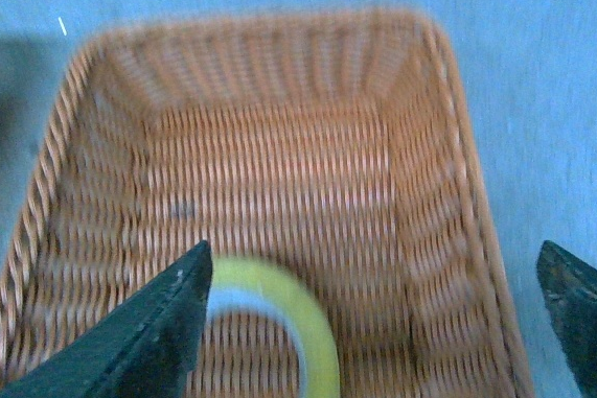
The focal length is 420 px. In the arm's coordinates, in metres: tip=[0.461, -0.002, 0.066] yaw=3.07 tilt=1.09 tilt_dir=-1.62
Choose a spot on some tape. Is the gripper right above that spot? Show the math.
Tape: pixel (312, 331)
Spot straight below the gripper: (357, 346)
Gap right in the picture ≈ -0.021 m
Gap up in the picture ≈ -0.002 m
Picture right, in the arm's axes = (cos(yaw), sin(yaw)) = (cos(3.07), sin(3.07)) = (-0.997, 0.072)
Picture up, in the arm's axes = (-sin(yaw), cos(yaw)) = (-0.072, -0.997)
Move = gap right × picture right + gap up × picture up = -0.021 × (-0.997, 0.072) + (-0.002) × (-0.072, -0.997) = (0.021, 0.000) m
New position = tip + move = (0.461, -0.002) + (0.021, 0.000) = (0.482, -0.002) m
Distance to move = √(0.021² + 0.000²) = 0.021 m
Lined up (within 0.02 m)? 0.021 ≥ 0.02, so no
